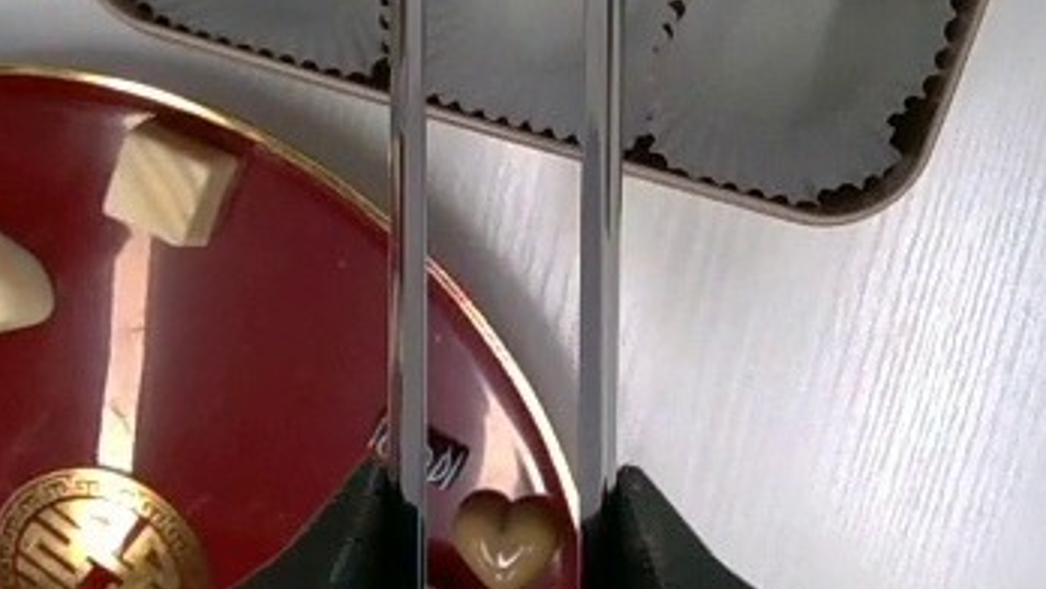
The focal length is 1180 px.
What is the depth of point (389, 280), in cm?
29.5
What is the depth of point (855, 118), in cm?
27.1
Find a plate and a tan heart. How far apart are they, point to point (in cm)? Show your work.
Plate: at (208, 377), depth ≈ 32.4 cm
Tan heart: at (503, 539), depth ≈ 31.6 cm
Difference across the image ≈ 9.2 cm
Depth difference = 32.4 - 31.6 = 0.8 cm
Straight-line distance = √(difference across the image² + depth difference²) = √(9.2² + 0.8²) = 9.2 cm
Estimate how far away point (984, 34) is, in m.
0.277
